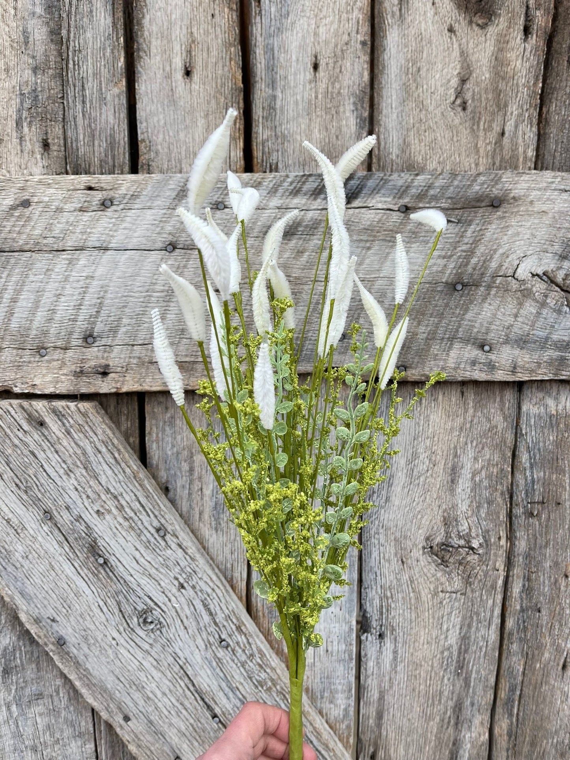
[INFO] camera-nearest of the fuzzy white flower spike @ (209,163) and point (293,600): the fuzzy white flower spike @ (209,163)
[INFO] Distance (point (293,600), the fuzzy white flower spike @ (209,163)): 18.4 inches
[INFO] lens-to-point (274,565) distance: 28.3 inches
